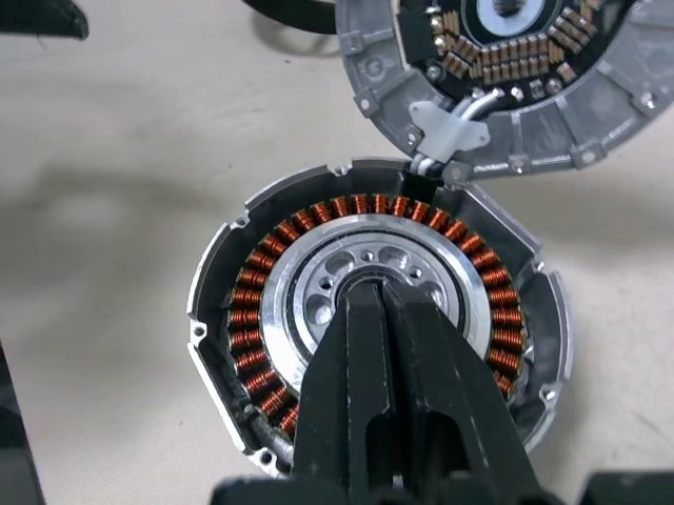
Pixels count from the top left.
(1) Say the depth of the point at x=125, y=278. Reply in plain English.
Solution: Measured from the camera, the point at x=125, y=278 is 0.139 m away.
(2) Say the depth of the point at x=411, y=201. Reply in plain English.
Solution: Measured from the camera, the point at x=411, y=201 is 0.125 m away.
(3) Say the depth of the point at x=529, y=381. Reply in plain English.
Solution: Measured from the camera, the point at x=529, y=381 is 0.099 m away.
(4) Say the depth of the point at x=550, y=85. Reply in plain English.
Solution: Measured from the camera, the point at x=550, y=85 is 0.106 m away.
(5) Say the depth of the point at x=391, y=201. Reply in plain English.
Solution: Measured from the camera, the point at x=391, y=201 is 0.127 m away.
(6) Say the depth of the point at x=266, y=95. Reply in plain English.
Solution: Measured from the camera, the point at x=266, y=95 is 0.187 m away.
